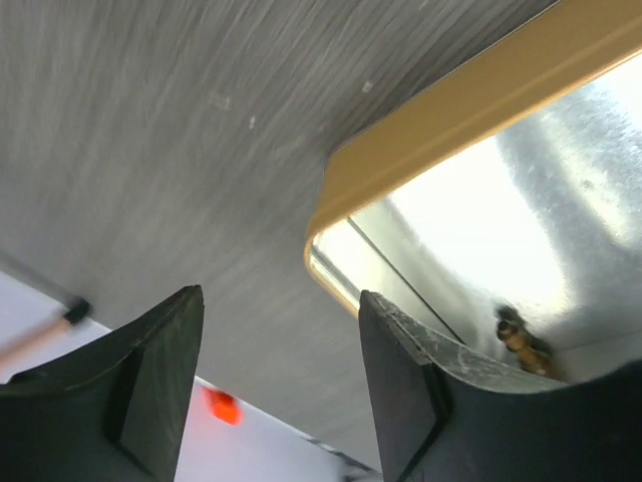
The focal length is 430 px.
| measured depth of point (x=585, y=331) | 262 mm |
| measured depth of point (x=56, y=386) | 60 mm |
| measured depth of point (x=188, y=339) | 123 mm |
